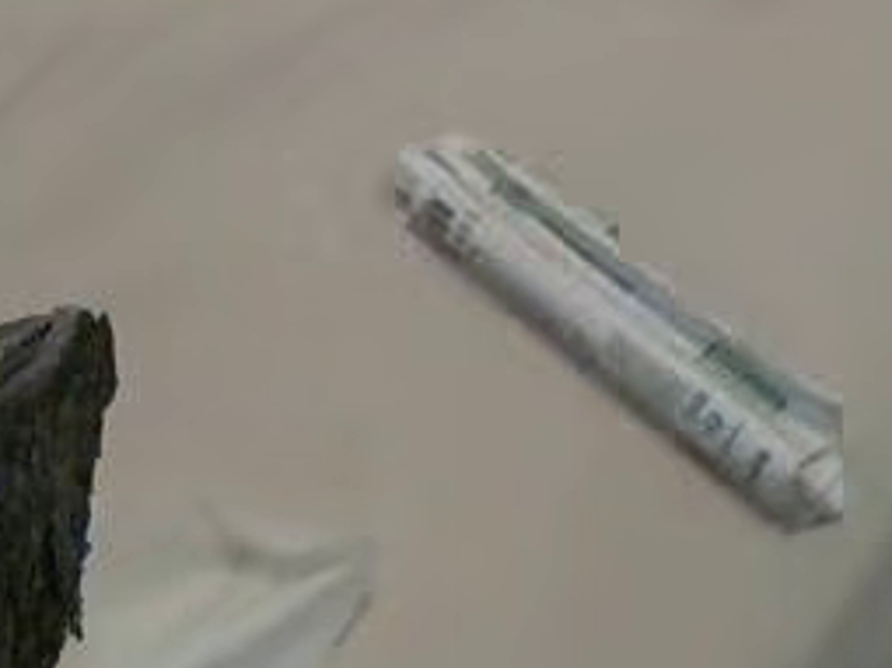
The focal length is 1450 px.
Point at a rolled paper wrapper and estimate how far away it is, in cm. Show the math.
Position in the image: (617, 327)
Edge pixels: (399, 152), (844, 491)
Size in pixels = sqrt((844 - 399)**2 + (491 - 152)**2) = 559 px
Actual size ~ 15.4 cm
Distance = focal length * actual size / size in pixels = 1450 * 15.4 / 559 = 39.9 cm
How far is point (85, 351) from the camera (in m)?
0.11
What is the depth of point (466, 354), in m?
0.39
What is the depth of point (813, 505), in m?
0.36
